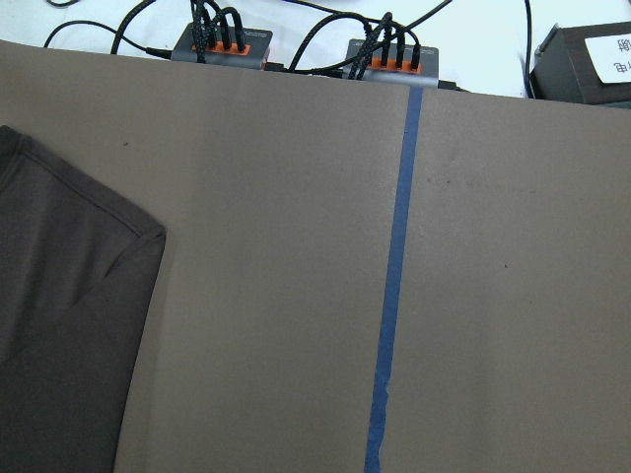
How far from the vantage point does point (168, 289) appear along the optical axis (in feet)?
1.052

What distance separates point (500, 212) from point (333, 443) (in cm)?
19.7

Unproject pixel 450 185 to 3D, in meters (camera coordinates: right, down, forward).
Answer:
(0.099, -0.037, 0.338)

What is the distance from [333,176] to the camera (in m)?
0.343

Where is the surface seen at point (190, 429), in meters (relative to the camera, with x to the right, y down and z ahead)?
(-0.081, 0.125, 0.292)

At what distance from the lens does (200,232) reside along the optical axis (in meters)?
0.332

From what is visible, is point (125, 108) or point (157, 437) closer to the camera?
point (157, 437)

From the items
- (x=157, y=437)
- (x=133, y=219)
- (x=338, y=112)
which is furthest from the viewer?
(x=338, y=112)

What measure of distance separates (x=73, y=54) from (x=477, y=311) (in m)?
0.380

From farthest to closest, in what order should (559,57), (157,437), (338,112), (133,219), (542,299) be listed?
(559,57)
(338,112)
(133,219)
(542,299)
(157,437)

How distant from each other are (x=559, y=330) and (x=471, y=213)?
98 millimetres

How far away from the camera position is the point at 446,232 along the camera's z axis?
1.074 ft

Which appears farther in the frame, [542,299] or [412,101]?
[412,101]

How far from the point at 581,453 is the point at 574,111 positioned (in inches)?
9.66

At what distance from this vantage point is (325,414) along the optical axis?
0.292m

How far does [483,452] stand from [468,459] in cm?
1.0

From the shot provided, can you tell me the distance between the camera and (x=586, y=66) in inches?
15.83

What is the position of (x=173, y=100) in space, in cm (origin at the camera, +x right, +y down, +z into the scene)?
(-11.5, -10.8, 36.6)

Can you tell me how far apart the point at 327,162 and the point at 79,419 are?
0.799 feet

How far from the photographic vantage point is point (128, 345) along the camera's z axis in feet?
1.007

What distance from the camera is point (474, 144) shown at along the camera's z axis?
0.348 meters

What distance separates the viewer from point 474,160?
344 millimetres
